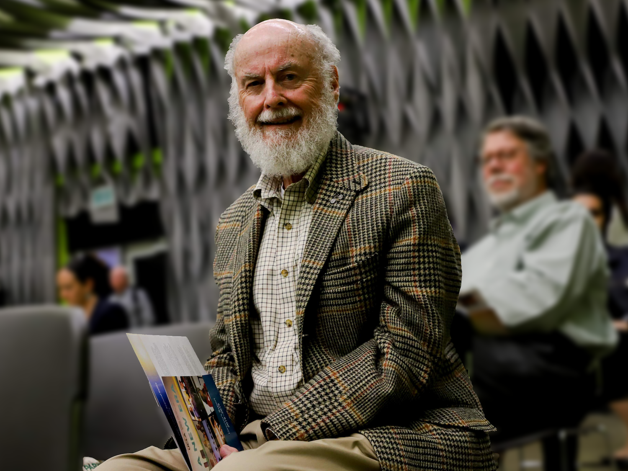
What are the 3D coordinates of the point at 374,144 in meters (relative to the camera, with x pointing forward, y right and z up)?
(5.94, 0.48, 0.72)

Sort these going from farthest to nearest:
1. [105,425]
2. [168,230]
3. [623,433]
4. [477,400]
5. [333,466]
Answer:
[168,230] → [623,433] → [105,425] → [477,400] → [333,466]

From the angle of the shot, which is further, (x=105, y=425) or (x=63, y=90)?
(x=63, y=90)

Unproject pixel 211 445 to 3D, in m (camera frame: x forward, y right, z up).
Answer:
(1.06, -0.14, -0.29)

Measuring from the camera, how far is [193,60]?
22.9 ft

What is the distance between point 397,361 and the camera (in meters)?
1.05

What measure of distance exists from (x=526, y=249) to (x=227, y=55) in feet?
4.98

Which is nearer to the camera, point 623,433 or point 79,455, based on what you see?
point 79,455

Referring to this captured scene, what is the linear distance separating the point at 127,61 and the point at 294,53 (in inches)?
263

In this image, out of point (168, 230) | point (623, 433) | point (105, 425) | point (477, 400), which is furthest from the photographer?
point (168, 230)

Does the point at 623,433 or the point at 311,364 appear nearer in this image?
the point at 311,364

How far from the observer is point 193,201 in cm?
705

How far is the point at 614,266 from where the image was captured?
3332 mm

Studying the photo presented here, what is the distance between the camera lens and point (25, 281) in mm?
8529

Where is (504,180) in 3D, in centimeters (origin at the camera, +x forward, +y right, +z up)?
(252, 64, 19)

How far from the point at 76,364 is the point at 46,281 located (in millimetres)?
6919

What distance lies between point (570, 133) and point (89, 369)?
4242 mm

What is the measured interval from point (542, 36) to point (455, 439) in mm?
4735

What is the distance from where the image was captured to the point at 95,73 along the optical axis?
769 cm

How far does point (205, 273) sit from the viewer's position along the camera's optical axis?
7.01 m

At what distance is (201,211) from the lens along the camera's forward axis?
701 cm

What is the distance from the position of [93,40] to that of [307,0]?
6.97 feet

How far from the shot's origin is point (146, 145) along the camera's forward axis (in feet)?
24.2
